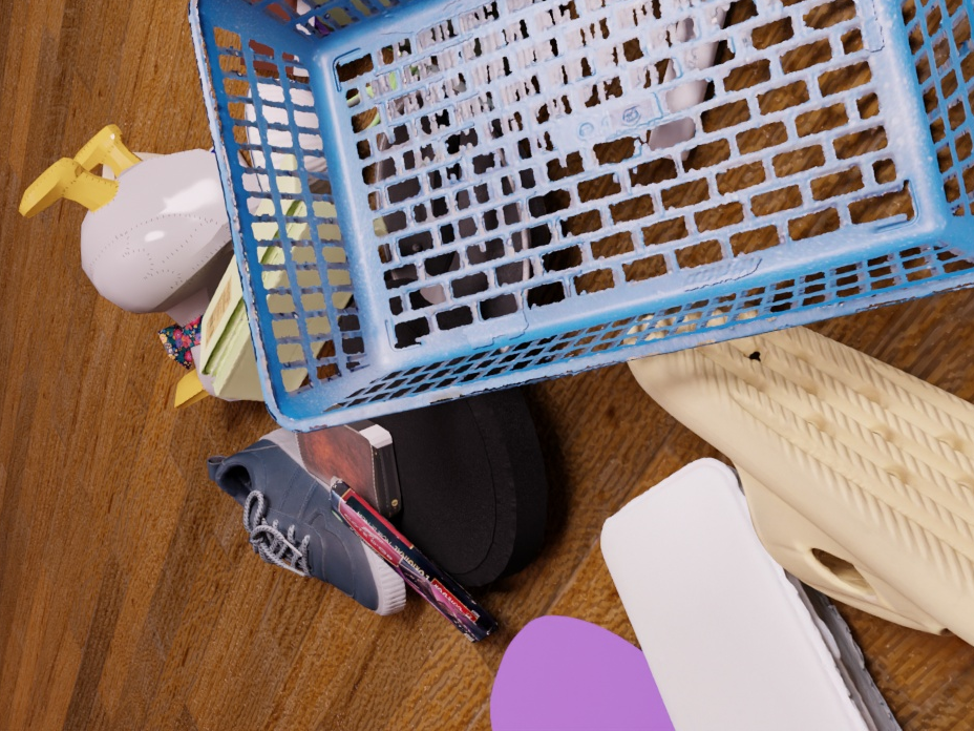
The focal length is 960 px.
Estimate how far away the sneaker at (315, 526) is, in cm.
81.0
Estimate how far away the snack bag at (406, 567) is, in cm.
70.0
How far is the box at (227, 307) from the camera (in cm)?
72.1
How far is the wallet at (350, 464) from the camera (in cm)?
74.3
